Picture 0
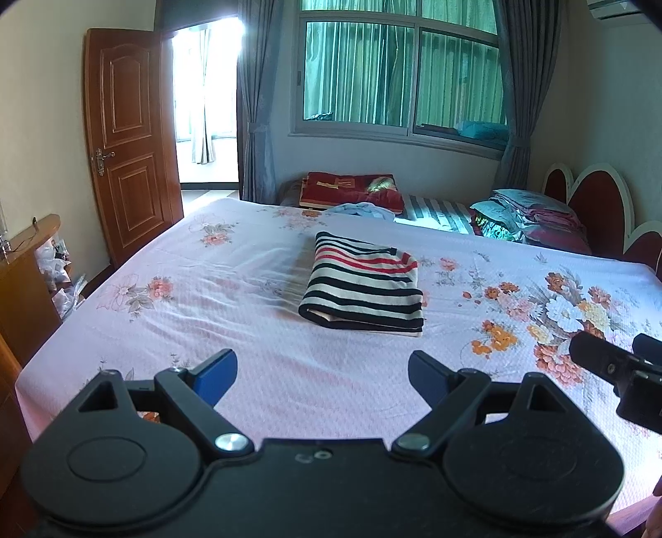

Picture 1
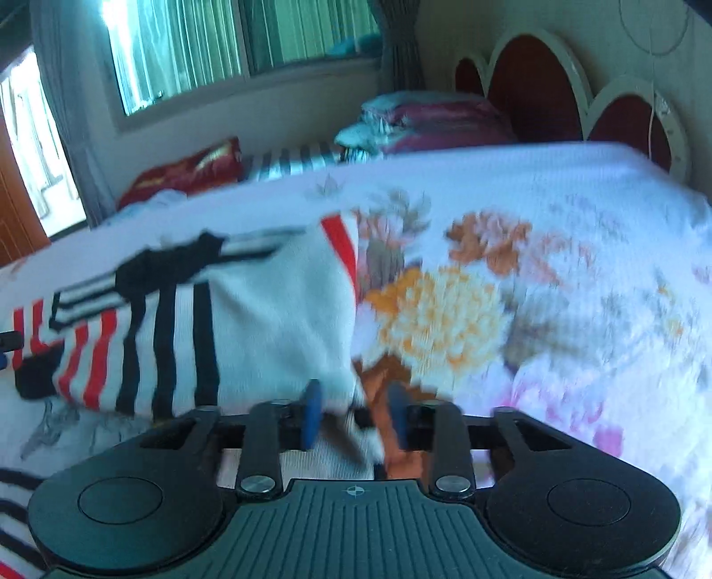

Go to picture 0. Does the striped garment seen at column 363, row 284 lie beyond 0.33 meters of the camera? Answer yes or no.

yes

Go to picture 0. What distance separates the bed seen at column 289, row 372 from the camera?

~0.4 meters

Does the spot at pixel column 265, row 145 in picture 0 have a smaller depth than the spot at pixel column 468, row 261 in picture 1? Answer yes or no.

no

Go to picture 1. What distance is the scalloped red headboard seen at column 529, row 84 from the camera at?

~1.0 meters

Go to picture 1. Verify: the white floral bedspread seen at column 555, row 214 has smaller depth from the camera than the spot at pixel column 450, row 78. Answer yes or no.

yes

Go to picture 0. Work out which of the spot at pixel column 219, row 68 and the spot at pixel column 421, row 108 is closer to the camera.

the spot at pixel column 421, row 108

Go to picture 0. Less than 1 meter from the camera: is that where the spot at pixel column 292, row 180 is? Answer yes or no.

no

